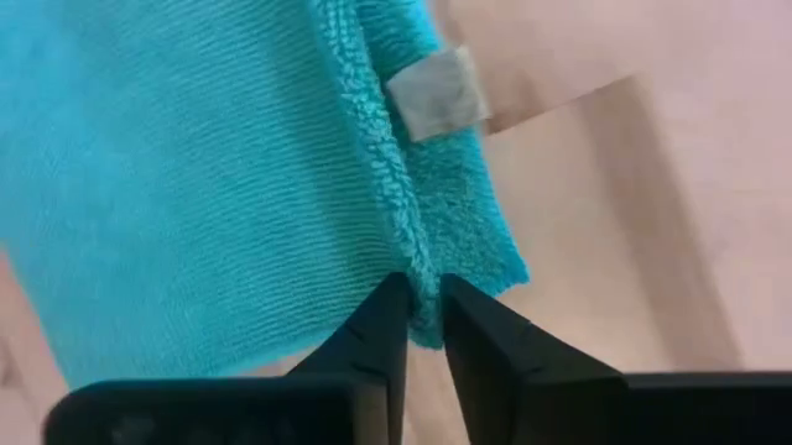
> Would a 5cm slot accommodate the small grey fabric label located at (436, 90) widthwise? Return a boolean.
True
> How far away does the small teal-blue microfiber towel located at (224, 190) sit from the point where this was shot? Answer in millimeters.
Roughly 122mm.
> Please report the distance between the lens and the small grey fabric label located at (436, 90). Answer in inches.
Roughly 4.2in.
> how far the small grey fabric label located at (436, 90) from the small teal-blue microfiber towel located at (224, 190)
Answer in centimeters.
Roughly 6.9cm.
